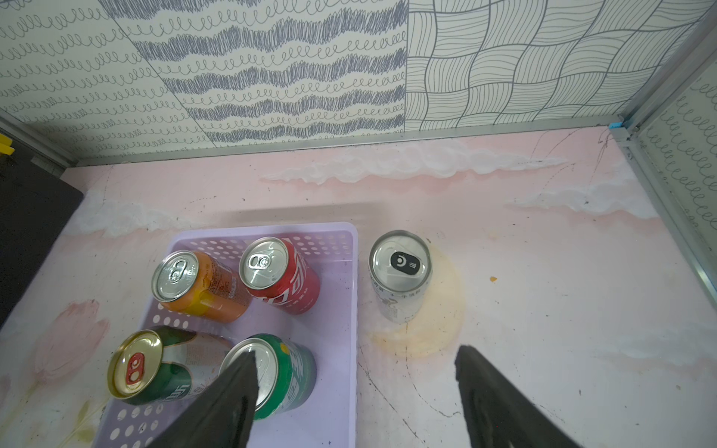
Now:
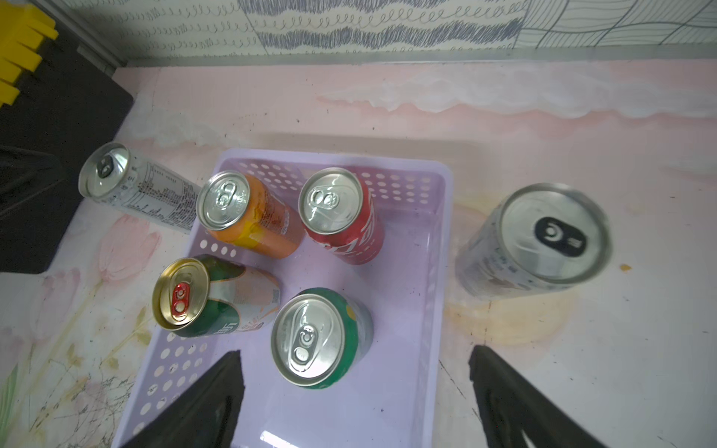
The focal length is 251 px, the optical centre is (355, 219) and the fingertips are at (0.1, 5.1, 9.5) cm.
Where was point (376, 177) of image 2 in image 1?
[305, 239]
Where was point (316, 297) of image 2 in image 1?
[254, 340]
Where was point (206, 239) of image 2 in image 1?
[159, 314]
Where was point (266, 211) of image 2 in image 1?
[213, 279]
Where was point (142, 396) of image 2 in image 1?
out of view
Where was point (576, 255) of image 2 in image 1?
[414, 273]
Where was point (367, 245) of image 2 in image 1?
[300, 294]
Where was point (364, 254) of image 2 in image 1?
[301, 302]
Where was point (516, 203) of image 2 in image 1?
[380, 246]
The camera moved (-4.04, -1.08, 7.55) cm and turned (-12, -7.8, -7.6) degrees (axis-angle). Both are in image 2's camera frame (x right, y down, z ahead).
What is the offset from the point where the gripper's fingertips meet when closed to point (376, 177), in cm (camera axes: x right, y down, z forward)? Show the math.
Same point in image 1: (305, 239)
Lens distortion: small
Corrected for the turn = (305, 239) rotated by (12, 7.8, 7.6) degrees = (341, 182)
Disparity in x = 341 - 376 = -35 px
Pixels from centre = 341 - 355 = -14 px
Depth = (focal length · move right - pixels from centre · move ahead) / disparity = (251 · (-4.04) - (-14) · 7.55) / (-35) = (-1014.04 - (-105.7)) / (-35) = -908.34 / (-35) = 26.0 cm
Right of the camera ≈ 2.2 cm
Down from the camera ≈ -4.0 cm
From the fingertips = (right, down, depth) - fingertips = (2.2, -4.0, 26.0) - (0.1, 5.1, 9.5) = (2.1, -9.1, 16.5) cm
Between the fingers? no
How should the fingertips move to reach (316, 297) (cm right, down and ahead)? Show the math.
Same point in image 1: (254, 340)
Lens distortion: small, but non-square pixels can throw off triangulation
Depth ≈ 18.3 cm
Right of the camera ≈ -2.8 cm
Down from the camera ≈ 5.3 cm
From the fingertips = (right, down, depth) - fingertips = (-2.8, 5.3, 18.3) - (0.1, 5.1, 9.5) = (-2.9, 0.2, 8.8) cm
Between the fingers? no
